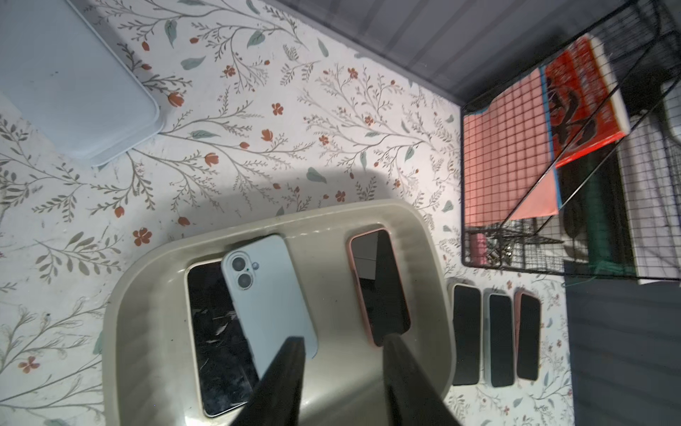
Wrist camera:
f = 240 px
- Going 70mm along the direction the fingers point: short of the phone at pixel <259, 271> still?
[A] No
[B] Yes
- [B] Yes
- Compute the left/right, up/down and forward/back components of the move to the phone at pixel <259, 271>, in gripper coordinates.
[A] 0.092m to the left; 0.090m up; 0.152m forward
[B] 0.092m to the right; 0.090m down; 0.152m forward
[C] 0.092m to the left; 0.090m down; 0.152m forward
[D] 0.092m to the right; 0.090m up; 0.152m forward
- [C] 0.092m to the left; 0.090m down; 0.152m forward
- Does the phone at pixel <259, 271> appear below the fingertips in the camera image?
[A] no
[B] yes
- [A] no
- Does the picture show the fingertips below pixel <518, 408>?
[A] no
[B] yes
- [A] no
